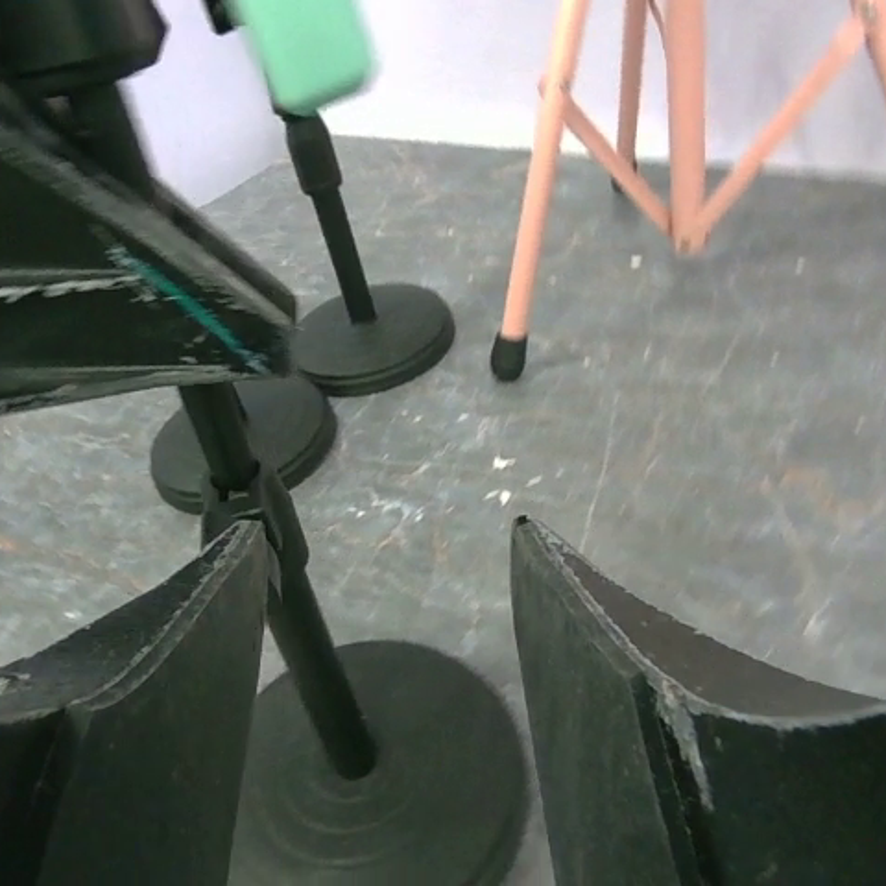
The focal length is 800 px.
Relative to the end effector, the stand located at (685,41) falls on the right.
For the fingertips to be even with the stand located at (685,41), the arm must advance 334 millimeters.
